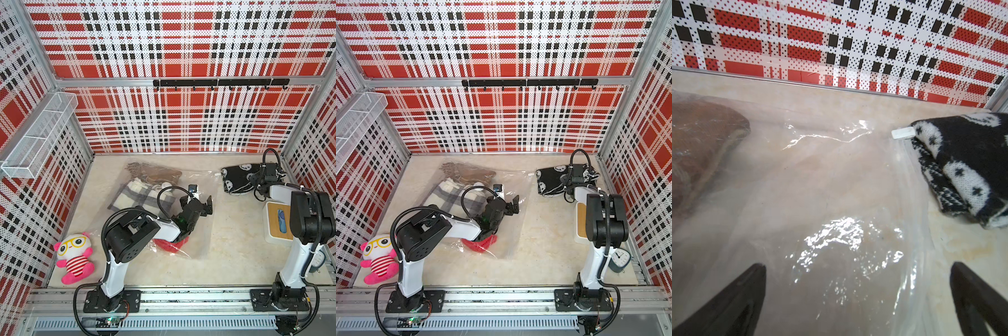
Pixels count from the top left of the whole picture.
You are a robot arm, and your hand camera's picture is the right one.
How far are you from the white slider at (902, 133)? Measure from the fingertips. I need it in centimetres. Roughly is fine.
24
